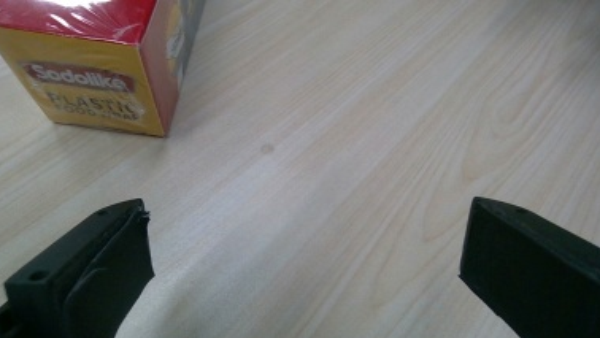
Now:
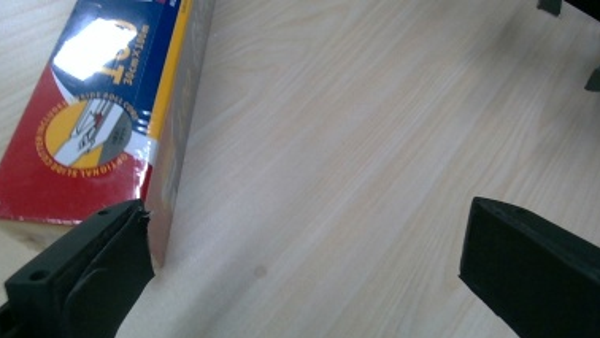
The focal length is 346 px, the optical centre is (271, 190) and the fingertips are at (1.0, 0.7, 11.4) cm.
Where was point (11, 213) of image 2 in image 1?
[11, 22]
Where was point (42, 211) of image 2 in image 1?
[41, 21]
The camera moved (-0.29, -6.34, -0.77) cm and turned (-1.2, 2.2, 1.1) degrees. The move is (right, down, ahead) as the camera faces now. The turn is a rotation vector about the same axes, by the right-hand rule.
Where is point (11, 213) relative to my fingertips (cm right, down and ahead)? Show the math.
In image 1: (11, 22)
Lens distortion: small
Corrected for the turn = (11, 22) rotated by (1.2, -2.2, -1.1) degrees = (-17, 13)
Disparity in y = 13 − 213 = -200 px
Pixels from centre = 13 − 190 = -177 px
Depth = (focal length × move down − pixels from centre × move ahead) / disparity = (346 × (-6.34) − (-177) × (-0.77)) / (-200) = (-2193.64 − 136.29) / (-200) = -2329.93 / (-200) = 11.6 cm
Right of the camera = (x − centre x) × depth / focal length = (11 − 271) × 11.6 / 346 = -8.7 cm
Down from the camera = (y − centre y) × depth / focal length = (213 − 190) × 11.6 / 346 = 0.8 cm
From the fingertips = (right, down, depth) − fingertips = (-8.7, 0.8, 11.6) − (1.0, 0.7, 11.4) = (-9.7, 0.1, 0.2) cm
Between the fingers? no
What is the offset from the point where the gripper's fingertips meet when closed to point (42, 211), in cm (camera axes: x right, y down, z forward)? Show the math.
In image 1: (41, 21)
Lens distortion: small
Corrected for the turn = (41, 21) rotated by (1.2, -2.2, -1.1) degrees = (15, 12)
Disparity in y = 12 − 211 = -199 px
Pixels from centre = 12 − 190 = -178 px
Depth = (focal length × move down − pixels from centre × move ahead) / disparity = (346 × (-6.34) − (-178) × (-0.77)) / (-199) = (-2193.64 − 137.06) / (-199) = -2330.7 / (-199) = 11.7 cm
Right of the camera ≈ -7.9 cm
Down from the camera ≈ 0.7 cm
From the fingertips = (right, down, depth) − fingertips = (-7.9, 0.7, 11.7) − (1.0, 0.7, 11.4) = (-8.9, 0.0, 0.3) cm
Between the fingers? no
